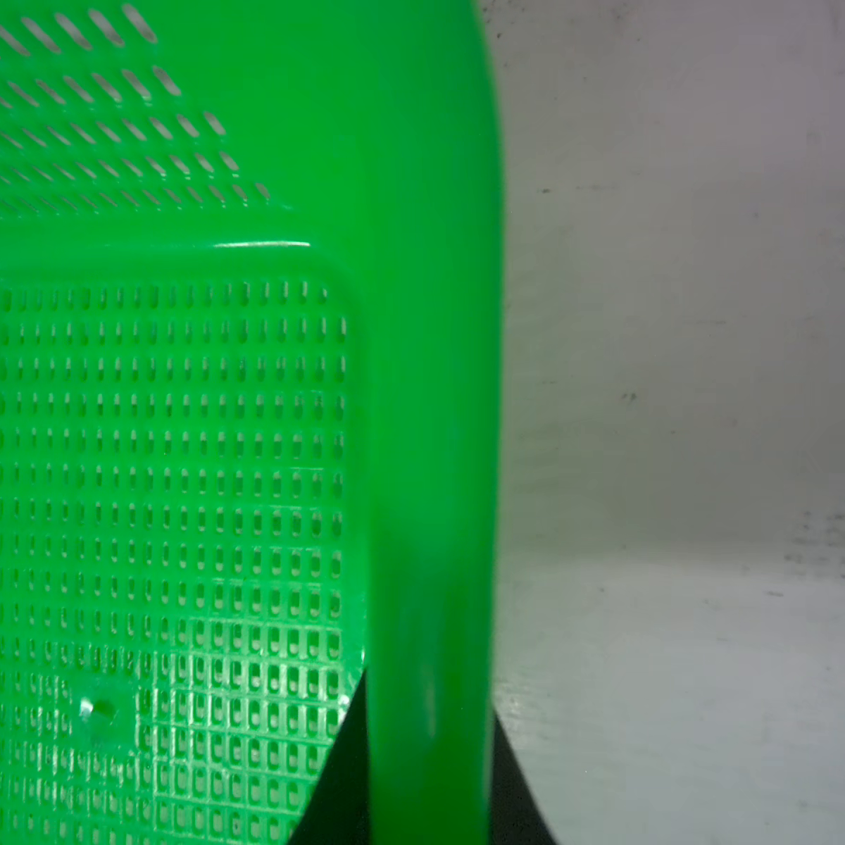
State the up/down offset of the bright green perforated tray at (x=124, y=248) from the gripper's pointing line in the gripper frame. Round it.
0.07 m up.
How far should the hand move laterally to line up with the bright green perforated tray at (x=124, y=248)? Round it.
0.10 m left.
Tell me whether the jaws would still fall short of the bright green perforated tray at (x=124, y=248) once pushed 0.19 m along their axis. Return a boolean.
False
